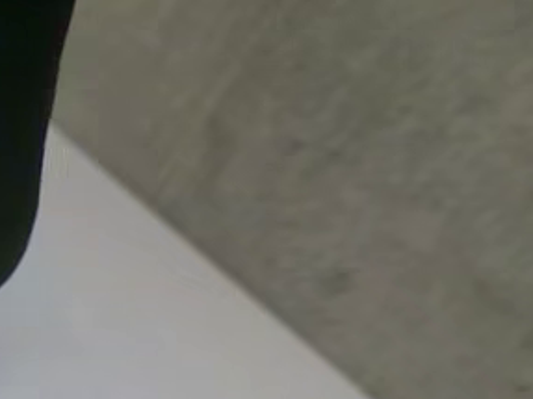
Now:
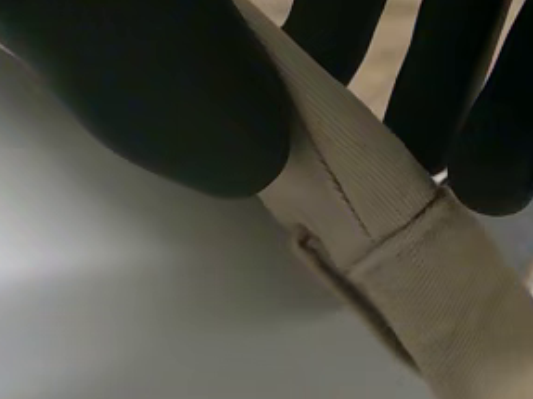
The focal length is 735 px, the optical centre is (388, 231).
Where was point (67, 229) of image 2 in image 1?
out of view
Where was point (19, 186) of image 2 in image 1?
out of view
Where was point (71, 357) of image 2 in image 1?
out of view
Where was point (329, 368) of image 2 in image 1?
out of view
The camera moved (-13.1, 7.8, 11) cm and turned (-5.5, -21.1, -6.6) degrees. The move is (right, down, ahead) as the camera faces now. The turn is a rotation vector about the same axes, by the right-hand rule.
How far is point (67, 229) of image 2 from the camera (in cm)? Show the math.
Match in image 1: out of view, so can't triangulate
Depth ≈ 16.9 cm
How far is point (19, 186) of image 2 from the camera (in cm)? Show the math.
Match in image 1: out of view, so can't triangulate
Depth ≈ 17.0 cm
